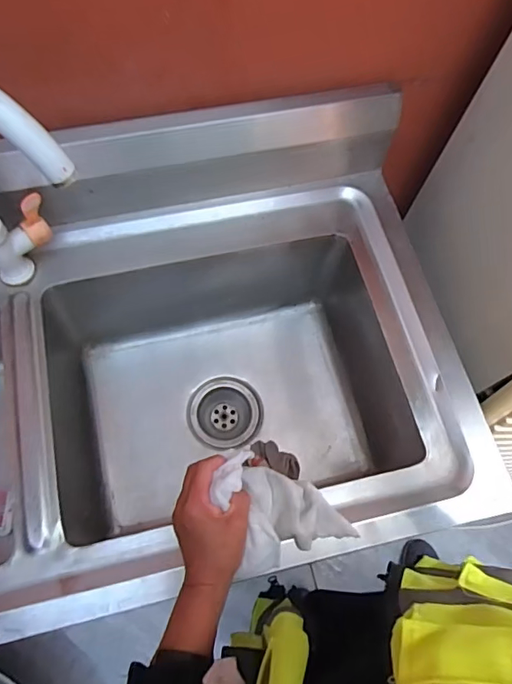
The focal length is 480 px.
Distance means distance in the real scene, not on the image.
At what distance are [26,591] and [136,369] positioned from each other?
356 mm

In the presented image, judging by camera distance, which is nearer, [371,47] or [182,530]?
[182,530]

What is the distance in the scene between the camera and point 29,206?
53.1 cm

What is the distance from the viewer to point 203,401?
76.8 centimetres

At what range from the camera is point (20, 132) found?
30.6 centimetres

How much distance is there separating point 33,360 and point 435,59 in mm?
607

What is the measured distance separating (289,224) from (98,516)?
470 millimetres

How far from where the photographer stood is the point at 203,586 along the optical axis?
1.408 ft

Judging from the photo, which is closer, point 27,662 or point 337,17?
point 337,17

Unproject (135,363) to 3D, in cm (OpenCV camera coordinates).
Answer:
(-19.4, 3.6, 76.7)

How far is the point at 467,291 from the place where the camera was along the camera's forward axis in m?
0.697

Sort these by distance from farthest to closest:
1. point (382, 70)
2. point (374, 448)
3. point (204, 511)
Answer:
point (374, 448) > point (382, 70) > point (204, 511)

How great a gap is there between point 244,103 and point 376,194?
0.213 metres

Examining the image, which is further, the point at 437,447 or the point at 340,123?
the point at 340,123

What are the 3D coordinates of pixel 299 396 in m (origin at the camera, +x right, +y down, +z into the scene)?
(0.068, 0.088, 0.774)

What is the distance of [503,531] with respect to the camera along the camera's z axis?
1.291m

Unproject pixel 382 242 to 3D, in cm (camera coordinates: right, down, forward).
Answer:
(16.5, -12.9, 64.1)

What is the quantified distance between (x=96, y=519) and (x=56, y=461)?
0.461 ft

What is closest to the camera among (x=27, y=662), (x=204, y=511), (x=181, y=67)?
(x=204, y=511)

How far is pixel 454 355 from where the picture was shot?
58.3cm

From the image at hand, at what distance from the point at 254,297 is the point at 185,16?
0.396 m

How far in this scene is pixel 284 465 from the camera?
2.296 ft

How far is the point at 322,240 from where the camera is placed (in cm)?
66.7
